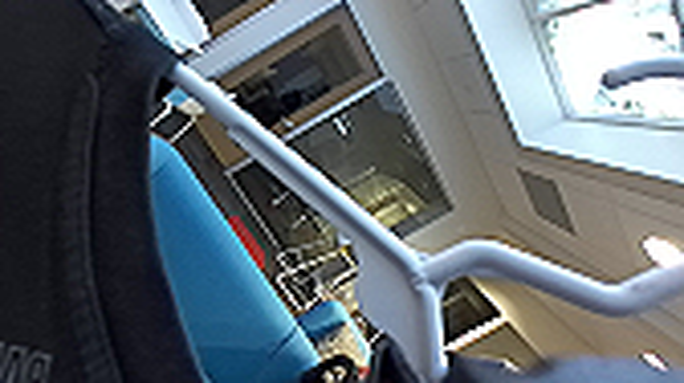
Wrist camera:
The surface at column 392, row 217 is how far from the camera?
4310 millimeters
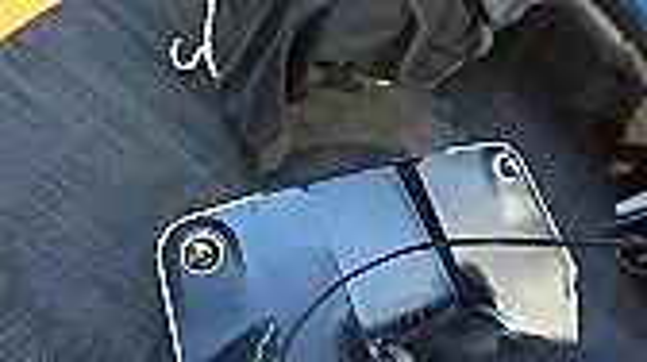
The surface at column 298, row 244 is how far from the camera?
489 millimeters
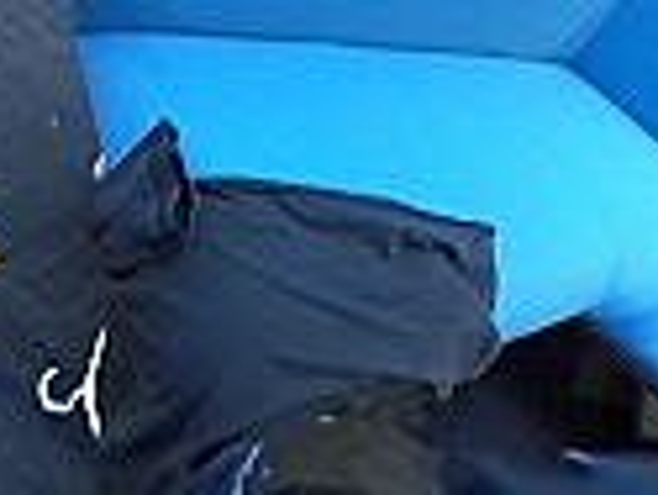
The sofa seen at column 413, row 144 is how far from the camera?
696 millimeters
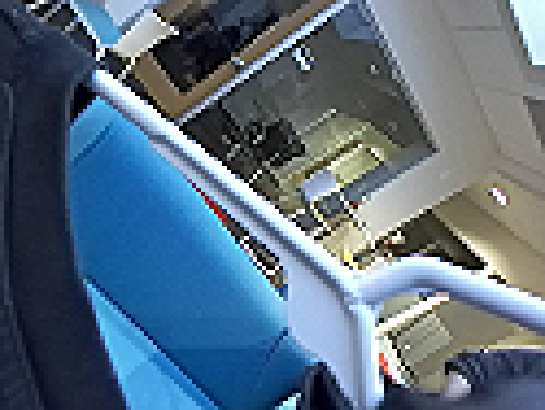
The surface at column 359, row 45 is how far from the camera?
3734 millimeters
